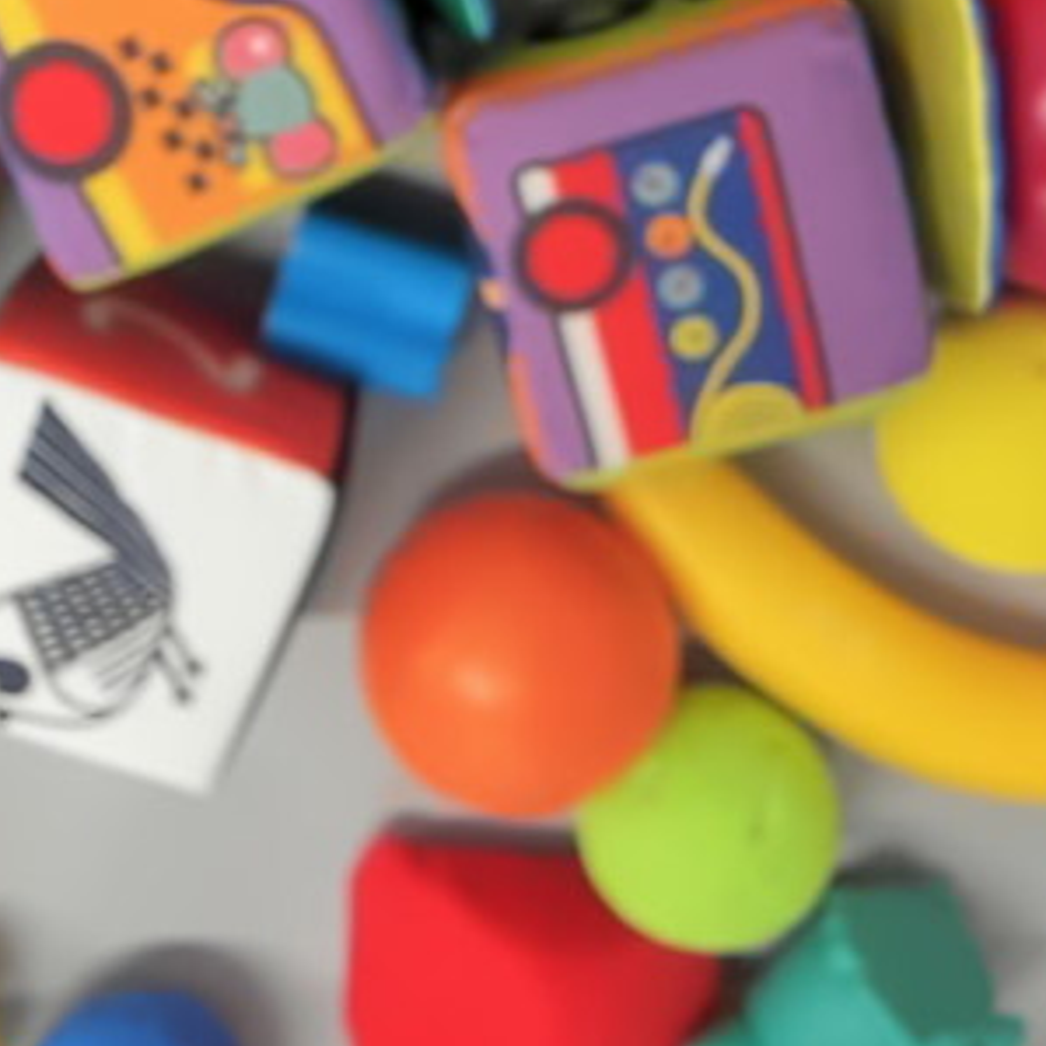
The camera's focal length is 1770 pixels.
1. If the arm swaps the places of the orange ball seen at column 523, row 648 and the small blue block seen at column 365, row 302, which way does the small blue block seen at column 365, row 302 travel in the image, right or left?
A) right
B) left
A
2. Suppose the orange ball leans over sideways onto the small blue block seen at column 365, row 302. Which side of the orange ball should be propped, right or left, camera's view?
A) left
B) right
A
3. If the image were rotated by two quarter turns, would the yellow banana sit on the right or left?
A) left
B) right
A
